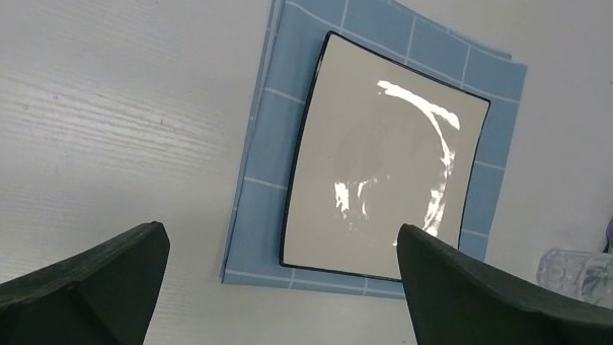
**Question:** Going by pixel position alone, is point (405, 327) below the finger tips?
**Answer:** Yes

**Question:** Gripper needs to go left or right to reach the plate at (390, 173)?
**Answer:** Right

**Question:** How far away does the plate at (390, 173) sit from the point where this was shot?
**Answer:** Around 0.405 m

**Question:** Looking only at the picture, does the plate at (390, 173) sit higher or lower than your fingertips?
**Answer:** Higher

